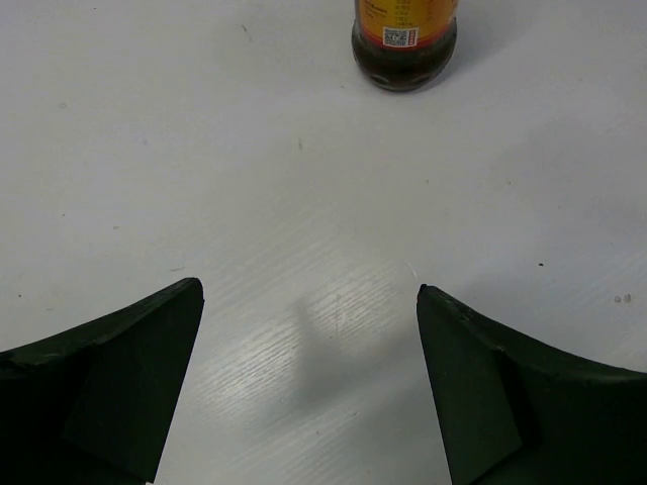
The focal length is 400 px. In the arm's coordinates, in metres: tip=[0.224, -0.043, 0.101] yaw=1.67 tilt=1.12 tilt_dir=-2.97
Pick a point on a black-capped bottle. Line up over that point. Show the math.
Black-capped bottle: pixel (402, 37)
Spot straight below the gripper: (337, 309)
Offset right in the image ≈ 0.042 m
Offset up in the image ≈ 0.143 m
Image right, in the arm's axes = (cos(yaw), sin(yaw)) = (cos(1.67), sin(1.67)) = (-0.099, 0.995)
Image up, in the arm's axes = (-sin(yaw), cos(yaw)) = (-0.995, -0.099)
Move = offset right × image right + offset up × image up = 0.042 × (-0.099, 0.995) + 0.143 × (-0.995, -0.099) = (-0.146, 0.028) m
Target = tip + move = (0.224, -0.043) + (-0.146, 0.028) = (0.078, -0.015) m
Length of the move = √((-0.146)² + 0.028²) = 0.149 m
Lined up to begin with (within 0.02 m)? 0.149 ≥ 0.02, so no
